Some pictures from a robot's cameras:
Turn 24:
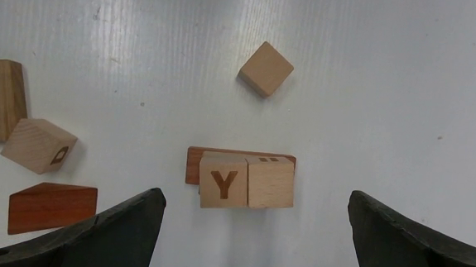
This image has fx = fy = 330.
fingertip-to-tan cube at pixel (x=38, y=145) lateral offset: left by 158 millimetres
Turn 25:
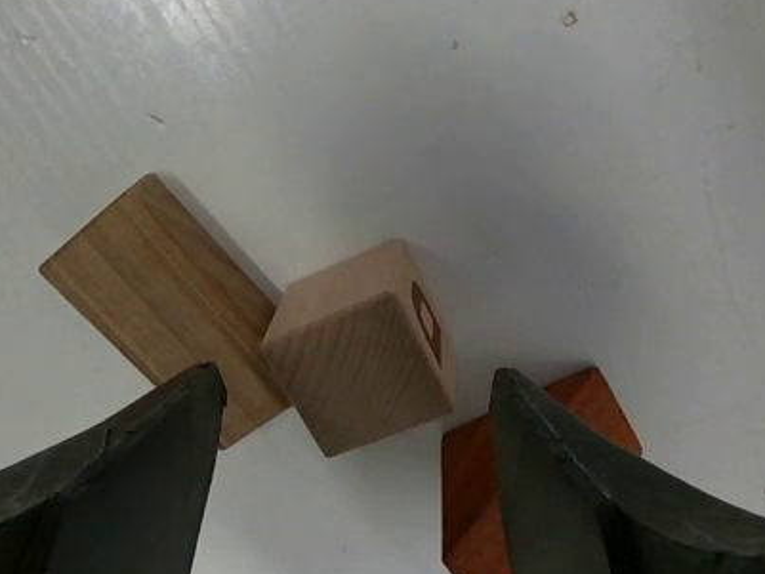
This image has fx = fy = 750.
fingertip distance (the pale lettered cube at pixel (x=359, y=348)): 11 millimetres
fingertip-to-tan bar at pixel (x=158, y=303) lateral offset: left by 43 millimetres
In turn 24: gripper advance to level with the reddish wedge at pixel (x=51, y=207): 42 millimetres
